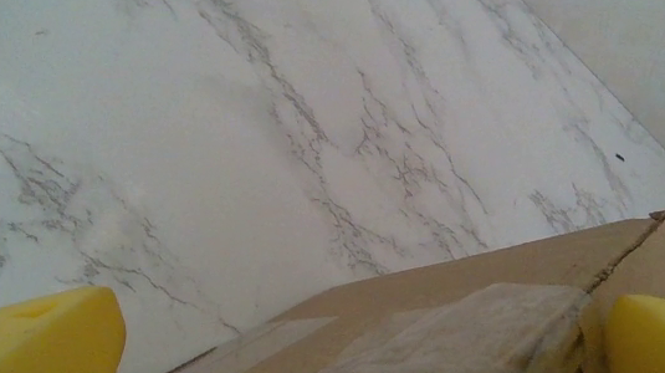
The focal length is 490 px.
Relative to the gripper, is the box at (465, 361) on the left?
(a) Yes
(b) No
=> b
